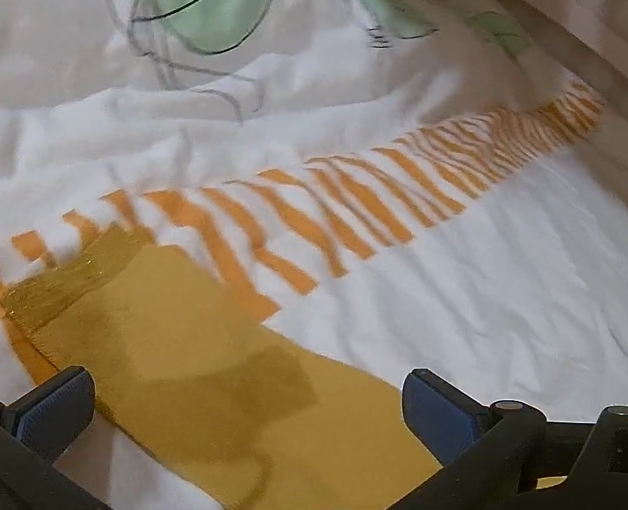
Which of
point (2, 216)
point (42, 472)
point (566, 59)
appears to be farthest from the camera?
point (566, 59)

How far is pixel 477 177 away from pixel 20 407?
1.385 feet

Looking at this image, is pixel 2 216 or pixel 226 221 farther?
pixel 226 221

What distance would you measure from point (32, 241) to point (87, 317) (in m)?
0.04

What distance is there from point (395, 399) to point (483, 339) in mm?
99

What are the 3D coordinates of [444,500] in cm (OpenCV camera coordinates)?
(2.0, 3.6, 6.9)

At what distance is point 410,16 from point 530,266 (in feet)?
1.04

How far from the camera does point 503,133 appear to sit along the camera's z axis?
59.9cm

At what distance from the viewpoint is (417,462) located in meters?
0.20

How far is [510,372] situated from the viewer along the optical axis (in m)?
0.28

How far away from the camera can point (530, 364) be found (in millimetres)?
297

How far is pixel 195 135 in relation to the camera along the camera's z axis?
0.983 feet

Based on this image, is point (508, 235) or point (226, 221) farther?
point (508, 235)

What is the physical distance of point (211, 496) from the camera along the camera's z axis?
0.14 metres

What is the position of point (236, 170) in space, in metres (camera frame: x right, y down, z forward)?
(-0.045, -0.049, 0.297)

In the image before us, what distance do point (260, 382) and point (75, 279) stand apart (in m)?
0.08

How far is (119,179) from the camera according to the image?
9.28 inches

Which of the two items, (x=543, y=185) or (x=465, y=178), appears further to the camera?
(x=543, y=185)

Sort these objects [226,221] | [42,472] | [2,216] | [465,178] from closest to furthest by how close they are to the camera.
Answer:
[42,472]
[2,216]
[226,221]
[465,178]

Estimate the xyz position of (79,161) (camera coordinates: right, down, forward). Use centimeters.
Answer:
(-11.4, -4.6, 23.1)

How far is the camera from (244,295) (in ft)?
0.73

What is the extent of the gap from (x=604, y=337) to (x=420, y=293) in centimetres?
20.4

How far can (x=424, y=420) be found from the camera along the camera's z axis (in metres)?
0.12
